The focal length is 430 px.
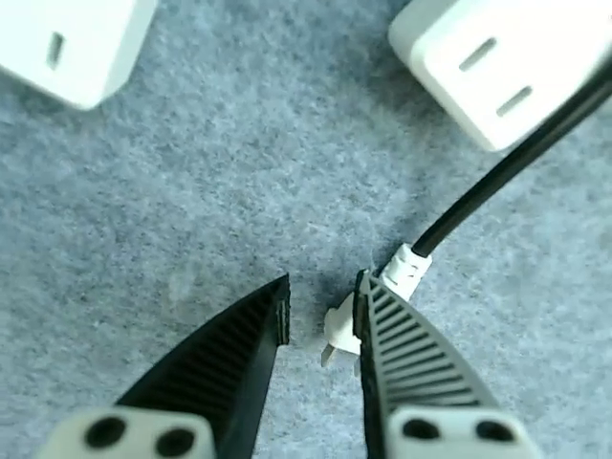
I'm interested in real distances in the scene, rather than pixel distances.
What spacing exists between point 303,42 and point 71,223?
8.1 centimetres

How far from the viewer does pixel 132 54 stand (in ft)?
0.281

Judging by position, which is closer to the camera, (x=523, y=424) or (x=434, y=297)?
(x=434, y=297)

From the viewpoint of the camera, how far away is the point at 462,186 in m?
0.111

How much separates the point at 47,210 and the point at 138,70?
51 mm

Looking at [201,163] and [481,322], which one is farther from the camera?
[481,322]

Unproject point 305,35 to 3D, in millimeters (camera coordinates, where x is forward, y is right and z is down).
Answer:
(91, 0, -41)

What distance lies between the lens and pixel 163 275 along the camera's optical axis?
0.436 ft

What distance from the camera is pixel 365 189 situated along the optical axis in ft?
0.370

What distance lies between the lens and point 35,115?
0.103m

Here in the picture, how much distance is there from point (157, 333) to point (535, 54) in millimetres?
135

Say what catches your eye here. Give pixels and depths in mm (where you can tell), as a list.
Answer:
- plug (339, 337): 138 mm
- carpet (192, 191): 114 mm
- black cord (497, 183)

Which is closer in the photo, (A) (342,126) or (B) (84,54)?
(B) (84,54)

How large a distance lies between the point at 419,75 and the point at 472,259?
67 millimetres

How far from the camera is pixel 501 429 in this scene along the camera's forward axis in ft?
0.248

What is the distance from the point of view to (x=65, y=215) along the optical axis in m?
0.120

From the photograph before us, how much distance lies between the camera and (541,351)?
15.1cm

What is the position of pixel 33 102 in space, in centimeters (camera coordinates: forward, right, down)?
(10.1, -6.3, -3.0)
